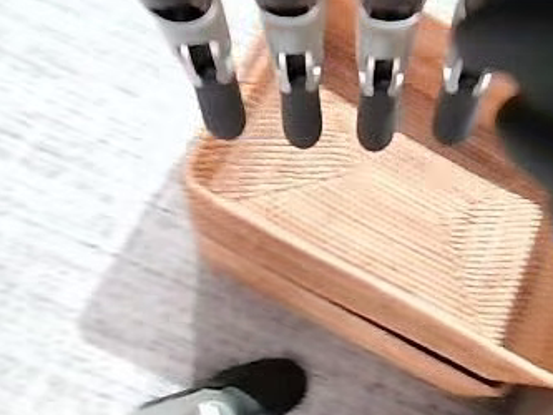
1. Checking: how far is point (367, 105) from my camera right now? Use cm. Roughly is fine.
Point (367, 105) sits about 18 centimetres away.
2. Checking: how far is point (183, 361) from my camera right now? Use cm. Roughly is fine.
Point (183, 361) sits about 64 centimetres away.
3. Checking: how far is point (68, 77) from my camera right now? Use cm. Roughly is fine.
Point (68, 77) sits about 79 centimetres away.
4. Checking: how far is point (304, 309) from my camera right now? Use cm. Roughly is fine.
Point (304, 309) sits about 60 centimetres away.
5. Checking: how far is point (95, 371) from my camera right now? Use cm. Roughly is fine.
Point (95, 371) sits about 63 centimetres away.
